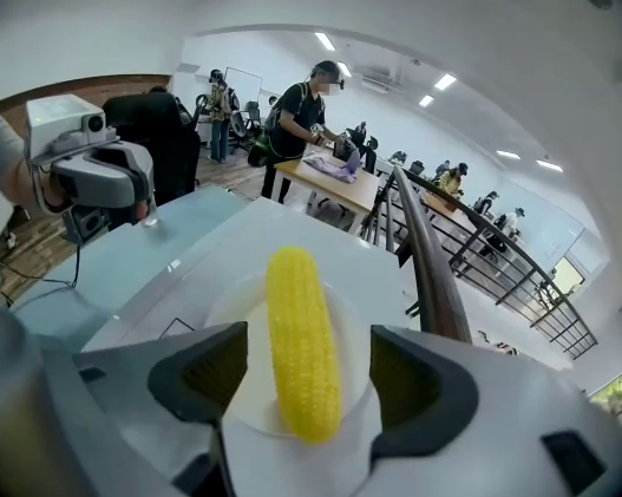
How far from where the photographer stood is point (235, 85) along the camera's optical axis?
259.3 centimetres

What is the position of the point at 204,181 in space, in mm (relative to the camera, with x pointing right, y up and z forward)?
(-1472, 917, 2150)

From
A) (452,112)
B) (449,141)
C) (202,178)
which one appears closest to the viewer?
(202,178)

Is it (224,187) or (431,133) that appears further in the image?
(431,133)

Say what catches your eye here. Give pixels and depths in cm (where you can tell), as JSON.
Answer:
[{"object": "white plate", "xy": [241, 307], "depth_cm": 17.1}, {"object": "yellow corn cob", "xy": [301, 341]}]

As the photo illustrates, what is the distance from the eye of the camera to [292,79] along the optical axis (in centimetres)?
371.0

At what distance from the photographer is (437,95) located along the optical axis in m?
3.41

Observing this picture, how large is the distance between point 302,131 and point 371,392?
159.4cm

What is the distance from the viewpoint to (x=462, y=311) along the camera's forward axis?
272mm

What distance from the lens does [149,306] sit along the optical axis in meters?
0.14

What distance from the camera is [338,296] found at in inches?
8.64

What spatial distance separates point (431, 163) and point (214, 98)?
598.6 cm

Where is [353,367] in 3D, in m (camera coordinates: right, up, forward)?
(0.042, -0.118, 0.158)

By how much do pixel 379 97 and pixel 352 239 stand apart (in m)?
6.25

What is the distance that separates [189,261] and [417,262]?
49.3cm

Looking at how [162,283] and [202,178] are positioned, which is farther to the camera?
[202,178]

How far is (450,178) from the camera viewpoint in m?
2.50

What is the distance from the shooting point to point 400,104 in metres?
4.06
